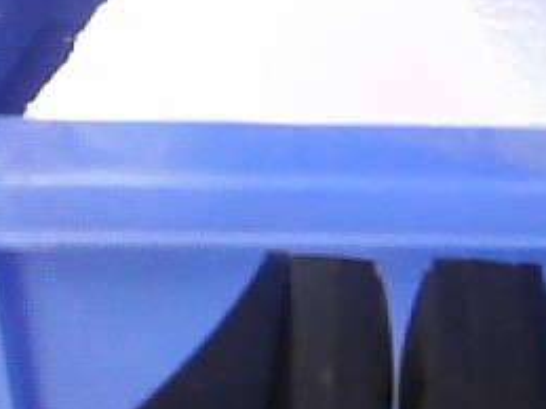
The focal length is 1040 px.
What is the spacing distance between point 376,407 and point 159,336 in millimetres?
144

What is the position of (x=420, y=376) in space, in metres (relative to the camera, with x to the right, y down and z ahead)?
(0.013, 0.016, 0.096)

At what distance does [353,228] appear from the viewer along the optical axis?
0.637 feet

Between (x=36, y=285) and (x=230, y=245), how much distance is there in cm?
4.9

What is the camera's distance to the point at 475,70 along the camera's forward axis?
0.428m

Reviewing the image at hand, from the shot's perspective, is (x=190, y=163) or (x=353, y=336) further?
(x=190, y=163)

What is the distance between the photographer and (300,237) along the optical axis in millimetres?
196

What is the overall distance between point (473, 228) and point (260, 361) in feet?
0.348

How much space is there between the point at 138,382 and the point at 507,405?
0.161m

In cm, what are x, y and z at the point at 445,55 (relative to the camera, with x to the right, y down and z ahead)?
(7.4, -6.3, 43.9)

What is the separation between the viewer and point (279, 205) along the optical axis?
0.193 m

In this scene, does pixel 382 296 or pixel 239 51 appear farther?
pixel 239 51

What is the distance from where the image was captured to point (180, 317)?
22.9 centimetres

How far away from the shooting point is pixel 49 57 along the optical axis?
0.576m

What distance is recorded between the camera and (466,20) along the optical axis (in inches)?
18.42

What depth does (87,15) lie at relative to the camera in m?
0.633

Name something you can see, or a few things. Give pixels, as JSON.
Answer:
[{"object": "blue crate", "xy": [355, 243]}]

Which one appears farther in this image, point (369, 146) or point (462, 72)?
point (462, 72)
